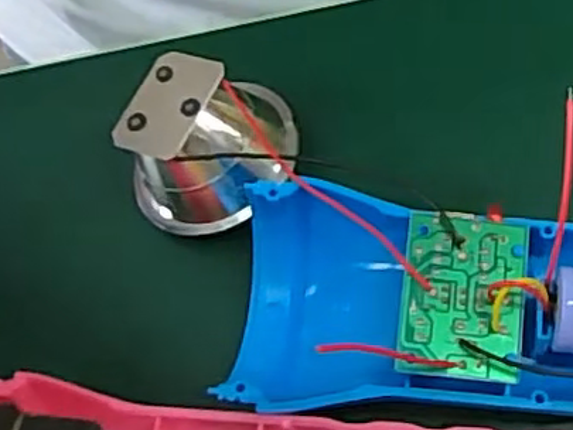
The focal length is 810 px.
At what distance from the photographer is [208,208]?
8.56 inches

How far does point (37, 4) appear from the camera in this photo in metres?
0.33

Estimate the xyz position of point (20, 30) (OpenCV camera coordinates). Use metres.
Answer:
(-0.096, -0.069, 0.347)

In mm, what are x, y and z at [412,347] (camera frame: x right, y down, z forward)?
(26, 27, 163)

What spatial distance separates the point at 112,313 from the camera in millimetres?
251

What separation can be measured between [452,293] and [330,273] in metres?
0.04

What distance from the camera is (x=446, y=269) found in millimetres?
169

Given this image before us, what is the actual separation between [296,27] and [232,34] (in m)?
0.02

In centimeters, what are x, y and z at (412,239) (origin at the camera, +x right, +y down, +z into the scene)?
(2.8, 0.6, 17.2)

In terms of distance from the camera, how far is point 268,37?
0.761ft

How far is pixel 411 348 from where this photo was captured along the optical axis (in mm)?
163

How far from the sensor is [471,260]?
16.8cm

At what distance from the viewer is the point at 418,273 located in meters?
0.17

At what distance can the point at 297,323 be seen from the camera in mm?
197
